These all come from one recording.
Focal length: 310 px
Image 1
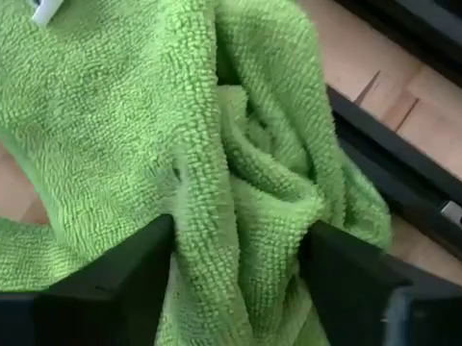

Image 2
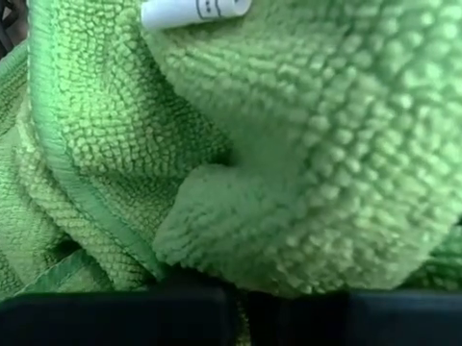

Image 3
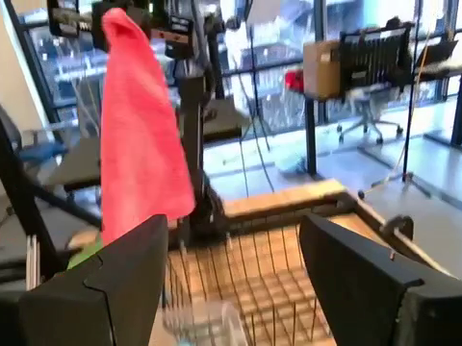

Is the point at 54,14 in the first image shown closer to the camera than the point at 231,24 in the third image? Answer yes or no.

Yes.

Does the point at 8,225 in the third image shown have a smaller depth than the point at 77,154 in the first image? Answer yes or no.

No.

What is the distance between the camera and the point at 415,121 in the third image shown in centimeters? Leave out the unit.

373

